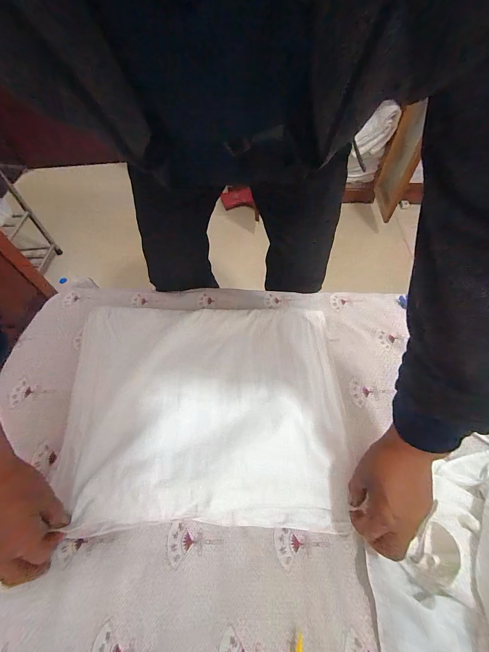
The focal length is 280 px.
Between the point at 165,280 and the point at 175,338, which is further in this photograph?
the point at 165,280

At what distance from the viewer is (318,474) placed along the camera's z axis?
0.415m

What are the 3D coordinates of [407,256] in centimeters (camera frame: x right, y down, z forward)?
(80.4, -34.5, 136.3)

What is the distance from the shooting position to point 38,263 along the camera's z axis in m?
1.171

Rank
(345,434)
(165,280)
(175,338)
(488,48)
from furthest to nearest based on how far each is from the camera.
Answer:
(165,280) → (175,338) → (345,434) → (488,48)

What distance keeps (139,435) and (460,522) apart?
47.8 centimetres

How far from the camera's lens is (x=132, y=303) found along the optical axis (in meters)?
0.622

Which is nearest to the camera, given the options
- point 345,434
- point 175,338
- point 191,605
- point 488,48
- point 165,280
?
point 488,48

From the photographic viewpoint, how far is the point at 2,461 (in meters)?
0.309

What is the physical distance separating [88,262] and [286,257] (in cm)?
105.3

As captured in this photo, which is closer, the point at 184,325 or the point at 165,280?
the point at 184,325

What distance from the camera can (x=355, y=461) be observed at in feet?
1.393

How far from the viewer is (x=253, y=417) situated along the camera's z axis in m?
0.454

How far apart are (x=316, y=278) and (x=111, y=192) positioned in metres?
1.204

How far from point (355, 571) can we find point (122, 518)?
326mm

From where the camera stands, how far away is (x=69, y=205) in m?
1.222

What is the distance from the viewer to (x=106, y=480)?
1.325 feet

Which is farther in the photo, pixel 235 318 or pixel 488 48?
pixel 235 318

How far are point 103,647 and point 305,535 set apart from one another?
28.0cm

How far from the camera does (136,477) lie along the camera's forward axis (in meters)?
0.410

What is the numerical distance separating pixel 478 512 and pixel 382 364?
244mm

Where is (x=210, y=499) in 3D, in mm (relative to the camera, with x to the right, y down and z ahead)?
(-47, 240, 383)

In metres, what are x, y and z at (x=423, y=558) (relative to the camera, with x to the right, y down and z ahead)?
(0.229, 0.298, 0.353)
